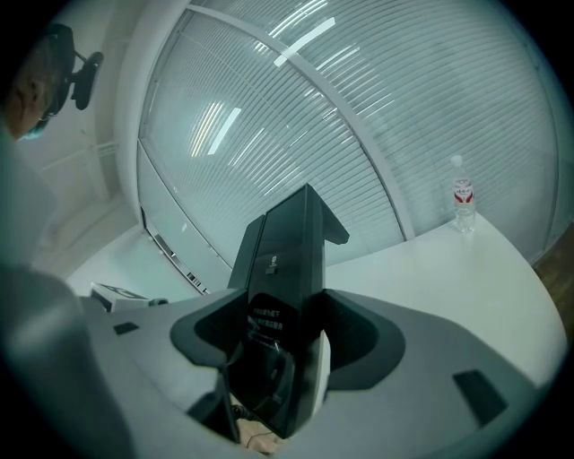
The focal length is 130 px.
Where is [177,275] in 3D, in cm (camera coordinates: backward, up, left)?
(-211.0, -94.5, 212.2)

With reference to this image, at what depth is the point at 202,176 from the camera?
0.66m

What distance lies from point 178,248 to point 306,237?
1828mm

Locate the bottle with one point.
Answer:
(462, 205)

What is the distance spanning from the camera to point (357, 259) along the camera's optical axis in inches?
20.89

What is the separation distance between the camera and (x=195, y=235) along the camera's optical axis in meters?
0.99

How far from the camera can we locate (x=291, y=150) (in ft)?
1.48

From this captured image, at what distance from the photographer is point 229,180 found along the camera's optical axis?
0.61 meters

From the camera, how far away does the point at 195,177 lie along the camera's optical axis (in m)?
0.68

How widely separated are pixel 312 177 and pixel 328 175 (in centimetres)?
6.0

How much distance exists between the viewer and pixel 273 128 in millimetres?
428

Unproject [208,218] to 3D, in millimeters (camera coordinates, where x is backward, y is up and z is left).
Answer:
(-816, 56, 515)

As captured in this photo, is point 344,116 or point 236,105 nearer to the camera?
point 344,116

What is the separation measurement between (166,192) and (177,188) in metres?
0.19

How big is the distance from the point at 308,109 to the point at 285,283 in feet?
1.66

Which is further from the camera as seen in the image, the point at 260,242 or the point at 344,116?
the point at 344,116

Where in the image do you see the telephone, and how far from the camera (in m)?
[282,297], 0.102 m

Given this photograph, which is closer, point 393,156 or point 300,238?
point 300,238

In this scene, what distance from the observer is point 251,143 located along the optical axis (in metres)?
0.48
